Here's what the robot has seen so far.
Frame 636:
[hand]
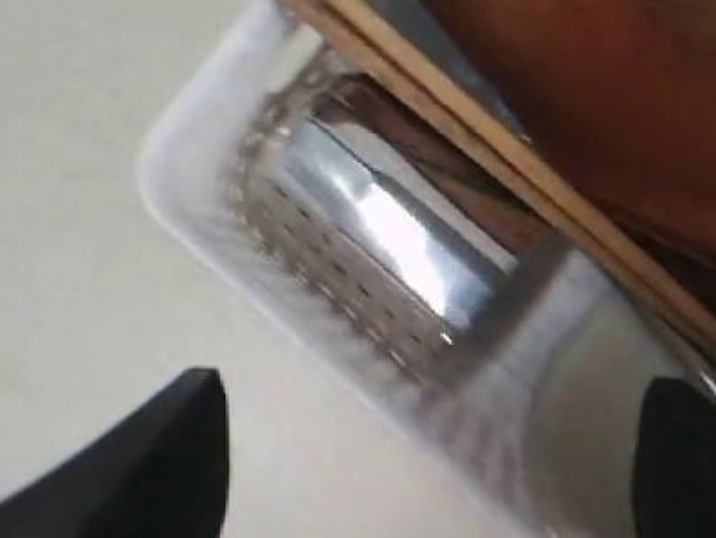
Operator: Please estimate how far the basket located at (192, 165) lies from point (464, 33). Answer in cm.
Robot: about 11.2 centimeters
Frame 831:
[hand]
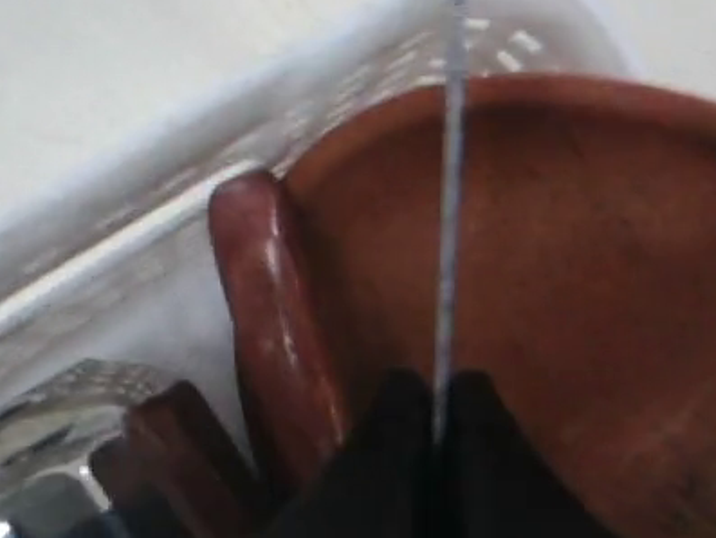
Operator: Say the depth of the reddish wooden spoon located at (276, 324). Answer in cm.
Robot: about 12.6 centimeters
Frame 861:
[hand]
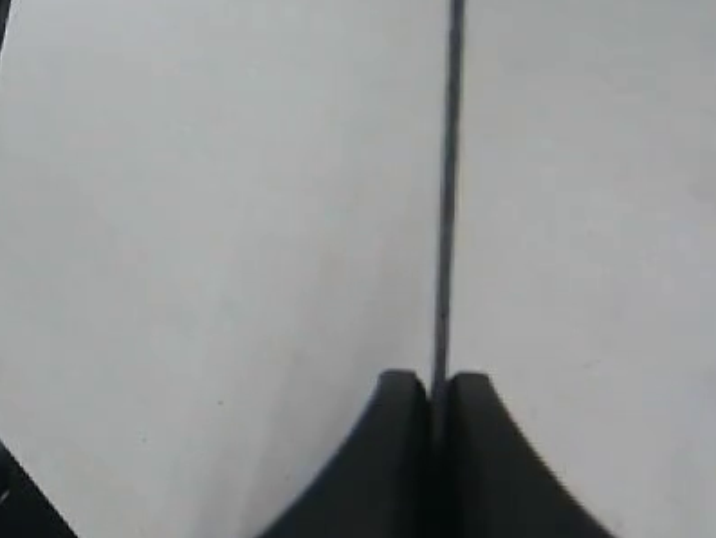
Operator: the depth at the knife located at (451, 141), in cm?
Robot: about 31.6 centimeters
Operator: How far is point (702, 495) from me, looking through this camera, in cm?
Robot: about 24.9 centimeters
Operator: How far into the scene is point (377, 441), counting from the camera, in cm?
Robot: about 9.8 centimeters
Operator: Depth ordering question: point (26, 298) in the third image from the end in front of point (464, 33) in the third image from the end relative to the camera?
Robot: no
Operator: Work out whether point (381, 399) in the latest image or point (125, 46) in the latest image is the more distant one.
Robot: point (125, 46) in the latest image
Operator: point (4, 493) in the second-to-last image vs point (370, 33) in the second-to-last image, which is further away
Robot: point (370, 33) in the second-to-last image
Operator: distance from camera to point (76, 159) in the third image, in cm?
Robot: about 50.7 centimeters
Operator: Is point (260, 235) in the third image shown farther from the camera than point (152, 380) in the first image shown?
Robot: yes
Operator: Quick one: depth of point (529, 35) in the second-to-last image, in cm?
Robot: about 21.0 centimeters
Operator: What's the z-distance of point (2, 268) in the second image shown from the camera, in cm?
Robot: about 18.6 centimeters
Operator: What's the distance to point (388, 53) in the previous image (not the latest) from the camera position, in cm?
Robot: about 20.3 centimeters
